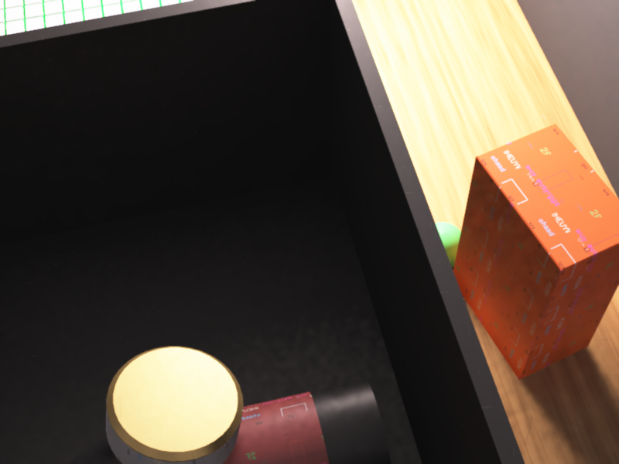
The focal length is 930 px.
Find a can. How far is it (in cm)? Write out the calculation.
Pixel: (173, 408)
Edge pixels: (106, 405), (242, 405)
Size in pixels = 242 − 106 = 136 px
Actual size ≈ 8.4 cm
Depth = focal length × actual size ÷ size in pixels = 930 × 8.4 ÷ 136 = 57.4 cm
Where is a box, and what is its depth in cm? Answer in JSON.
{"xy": [538, 249], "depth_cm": 58.9}
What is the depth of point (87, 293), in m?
0.757
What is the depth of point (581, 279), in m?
0.598
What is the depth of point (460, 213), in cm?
79.3
